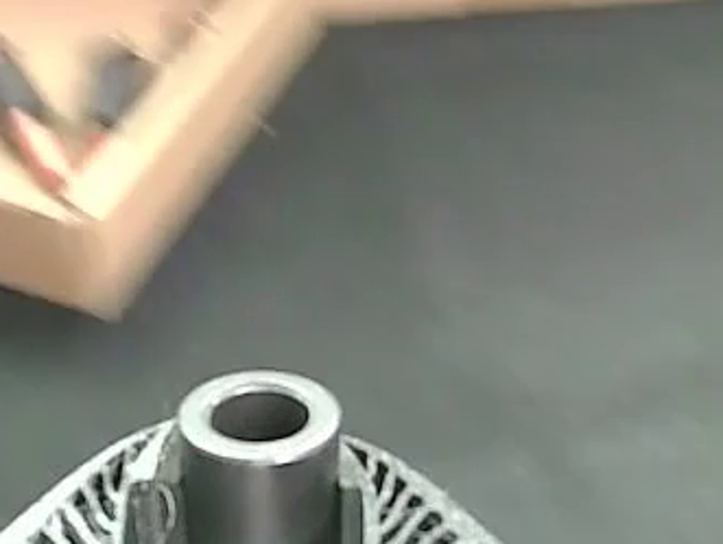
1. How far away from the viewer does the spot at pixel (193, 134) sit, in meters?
0.299 meters.
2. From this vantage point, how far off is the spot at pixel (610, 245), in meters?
0.311 meters.
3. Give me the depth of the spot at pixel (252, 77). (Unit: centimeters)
33.3 centimeters.
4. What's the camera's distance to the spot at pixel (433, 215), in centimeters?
31.9 centimeters.
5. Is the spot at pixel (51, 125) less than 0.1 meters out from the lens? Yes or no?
No.
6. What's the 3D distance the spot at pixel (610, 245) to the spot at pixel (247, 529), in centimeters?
21.7 centimeters.
